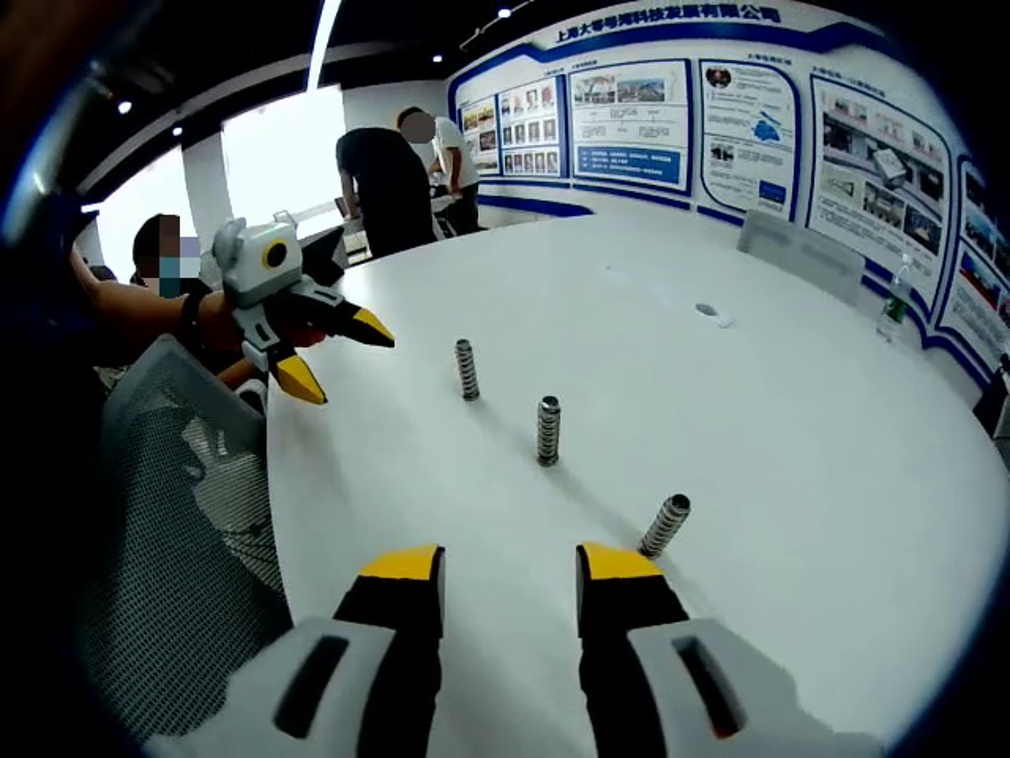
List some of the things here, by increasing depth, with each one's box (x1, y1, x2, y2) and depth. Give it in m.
1. metal spring: [639, 494, 690, 559]; 0.147 m
2. metal spring: [538, 396, 560, 466]; 0.214 m
3. metal spring: [454, 340, 480, 401]; 0.288 m
4. wall poster: [499, 77, 563, 177]; 2.463 m
5. wall poster: [461, 96, 499, 175]; 3.026 m

